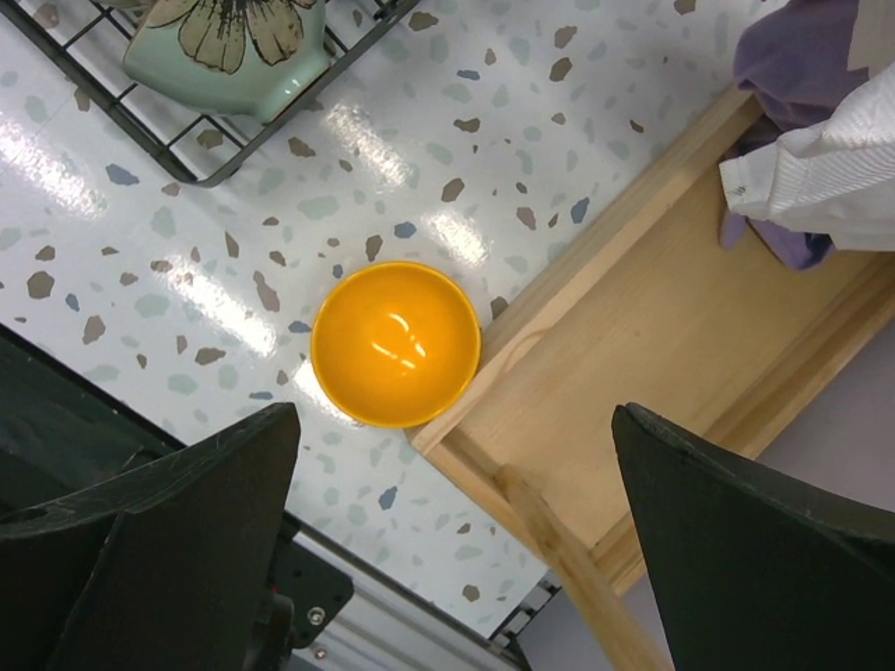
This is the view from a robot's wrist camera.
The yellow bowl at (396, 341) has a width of 10.9 centimeters.
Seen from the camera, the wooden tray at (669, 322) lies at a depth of 46.5 centimeters.
